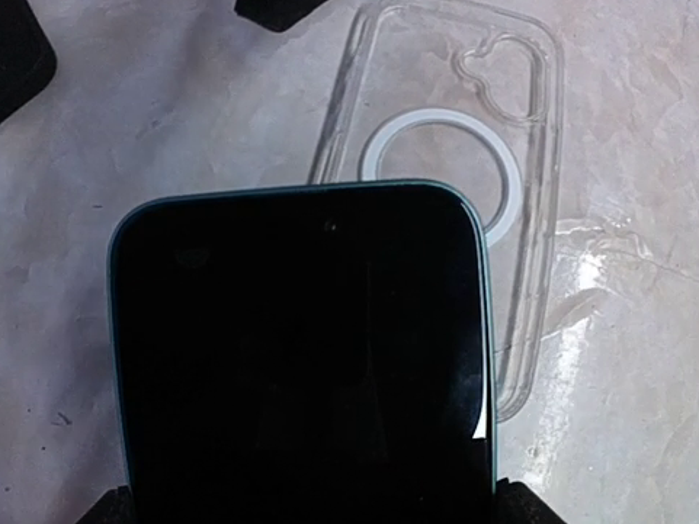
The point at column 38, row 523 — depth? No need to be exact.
13 cm
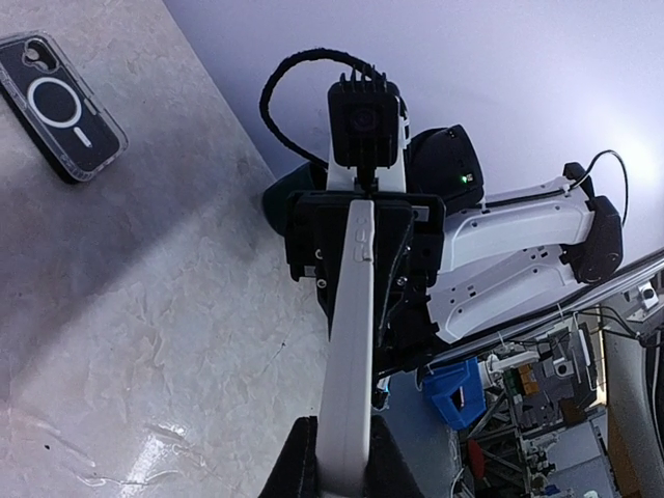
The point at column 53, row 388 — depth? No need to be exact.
17 cm
